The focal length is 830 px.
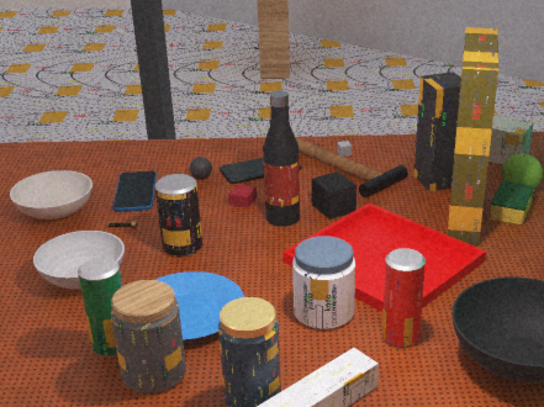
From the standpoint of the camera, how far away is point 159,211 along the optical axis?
1.333 metres

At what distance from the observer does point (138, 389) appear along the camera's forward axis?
1.066 meters

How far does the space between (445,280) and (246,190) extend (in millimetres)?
432

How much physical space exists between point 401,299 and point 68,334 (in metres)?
0.476

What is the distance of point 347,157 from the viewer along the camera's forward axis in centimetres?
166.8

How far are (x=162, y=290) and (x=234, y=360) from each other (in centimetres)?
14.2

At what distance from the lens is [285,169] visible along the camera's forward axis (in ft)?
4.540

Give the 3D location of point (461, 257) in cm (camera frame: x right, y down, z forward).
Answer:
(30.8, 8.7, 132.5)

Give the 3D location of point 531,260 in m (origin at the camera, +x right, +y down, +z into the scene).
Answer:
(0.418, 0.092, 1.313)

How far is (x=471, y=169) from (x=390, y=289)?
0.998ft

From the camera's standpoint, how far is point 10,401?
1073 mm

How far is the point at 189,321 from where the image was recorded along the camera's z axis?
1.201 metres

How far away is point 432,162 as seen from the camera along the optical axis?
149.9cm

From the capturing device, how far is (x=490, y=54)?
1.261m

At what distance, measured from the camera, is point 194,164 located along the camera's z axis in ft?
5.180

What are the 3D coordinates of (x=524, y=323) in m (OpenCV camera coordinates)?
(0.359, 0.170, 1.150)
